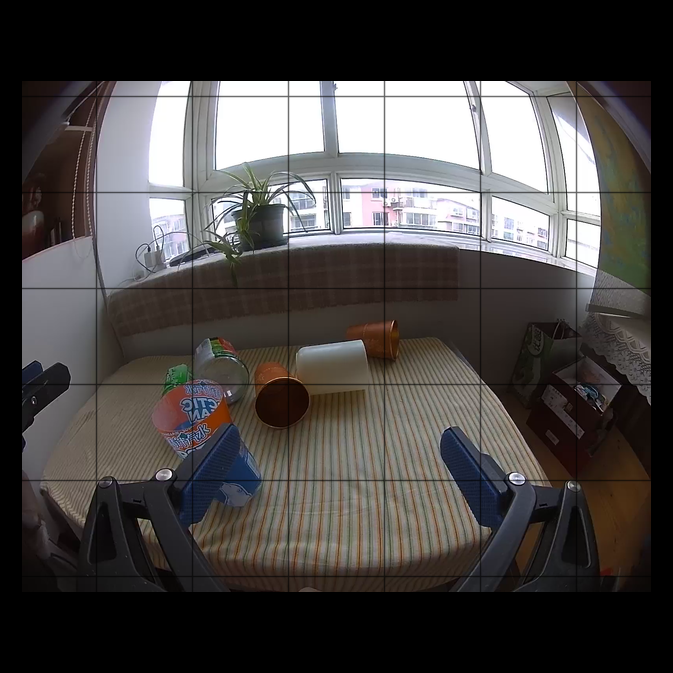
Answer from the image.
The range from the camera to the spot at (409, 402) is 13.4 inches.
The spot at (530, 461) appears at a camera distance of 8.2 inches.
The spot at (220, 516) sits 7.5 inches from the camera.
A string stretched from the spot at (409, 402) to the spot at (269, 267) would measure 14.8 inches.
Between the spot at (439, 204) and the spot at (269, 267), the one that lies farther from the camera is the spot at (439, 204).
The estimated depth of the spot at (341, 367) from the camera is 13.0 inches.
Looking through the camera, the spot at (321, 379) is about 13.1 inches away.
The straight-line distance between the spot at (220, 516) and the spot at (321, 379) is 8.7 inches.
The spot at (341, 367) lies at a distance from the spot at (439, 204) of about 51.4 inches.
